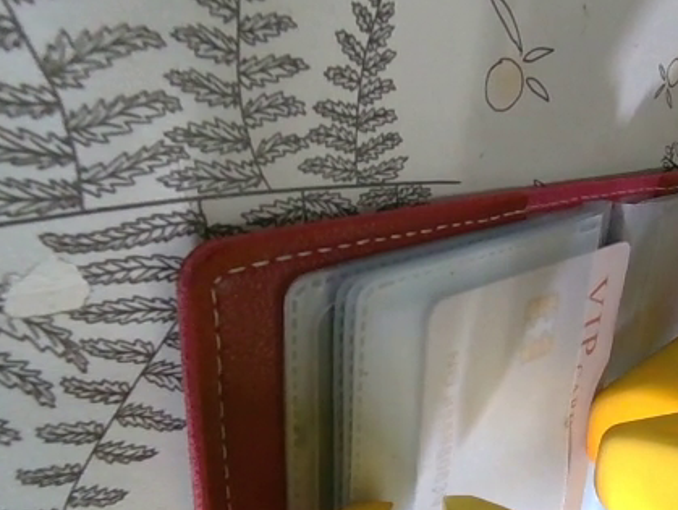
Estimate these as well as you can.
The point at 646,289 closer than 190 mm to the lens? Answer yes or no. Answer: yes
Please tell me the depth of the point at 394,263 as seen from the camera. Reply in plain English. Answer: I'd estimate 81 mm.
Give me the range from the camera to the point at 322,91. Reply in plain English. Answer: 77 mm.
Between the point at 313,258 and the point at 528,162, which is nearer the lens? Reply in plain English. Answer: The point at 313,258, I think.
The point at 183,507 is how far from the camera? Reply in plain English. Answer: 82 mm or so.
